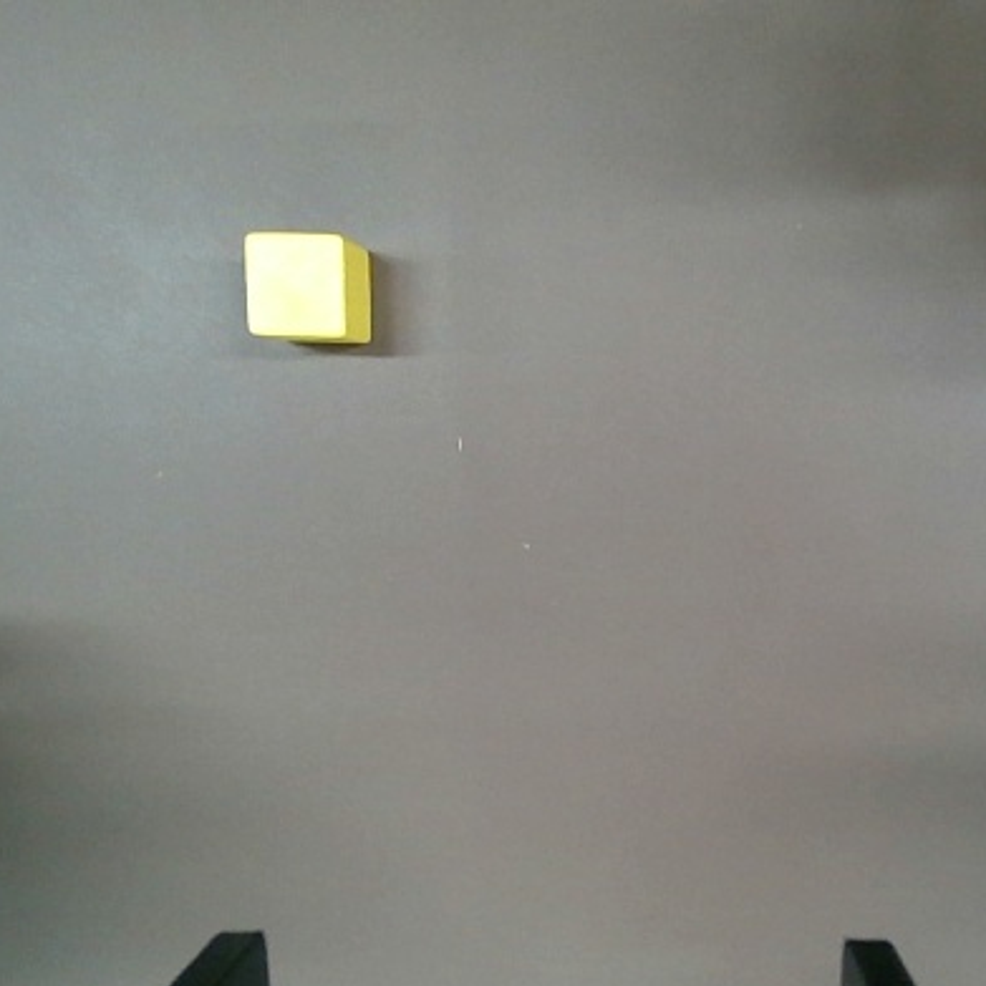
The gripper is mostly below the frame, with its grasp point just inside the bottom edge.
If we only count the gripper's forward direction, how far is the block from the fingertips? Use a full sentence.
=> The gripper's remaining advance to be level with the block is 0.346 m.
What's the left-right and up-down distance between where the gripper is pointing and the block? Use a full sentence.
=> In the plane normal to the approach direction, the tool must move to align with the block by 0.146 m left and 0.182 m up.
